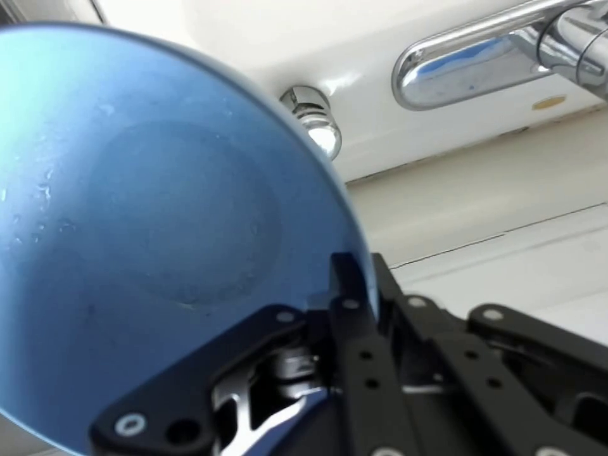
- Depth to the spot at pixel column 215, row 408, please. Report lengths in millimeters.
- 92 millimeters
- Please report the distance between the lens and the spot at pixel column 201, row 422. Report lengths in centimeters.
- 8.6 centimeters
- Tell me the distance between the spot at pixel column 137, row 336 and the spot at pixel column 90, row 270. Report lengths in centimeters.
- 3.6 centimeters
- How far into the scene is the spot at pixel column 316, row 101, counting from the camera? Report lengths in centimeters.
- 34.9 centimeters
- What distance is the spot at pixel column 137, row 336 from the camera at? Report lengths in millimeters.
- 202 millimeters
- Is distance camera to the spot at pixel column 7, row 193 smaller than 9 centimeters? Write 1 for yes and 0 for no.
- 0
